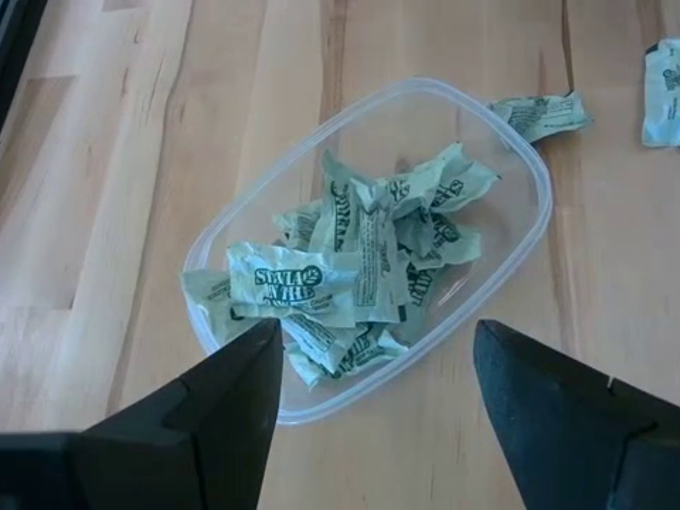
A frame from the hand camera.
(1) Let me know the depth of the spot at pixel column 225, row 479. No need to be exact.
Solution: roughly 3 inches
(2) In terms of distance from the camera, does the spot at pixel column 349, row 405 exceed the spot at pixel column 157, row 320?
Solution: no
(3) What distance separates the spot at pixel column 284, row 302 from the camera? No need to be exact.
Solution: roughly 7 inches
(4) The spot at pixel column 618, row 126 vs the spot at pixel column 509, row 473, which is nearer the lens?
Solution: the spot at pixel column 509, row 473
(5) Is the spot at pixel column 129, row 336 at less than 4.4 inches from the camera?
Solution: no
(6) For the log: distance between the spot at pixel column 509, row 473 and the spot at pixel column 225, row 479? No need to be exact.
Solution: roughly 6 inches
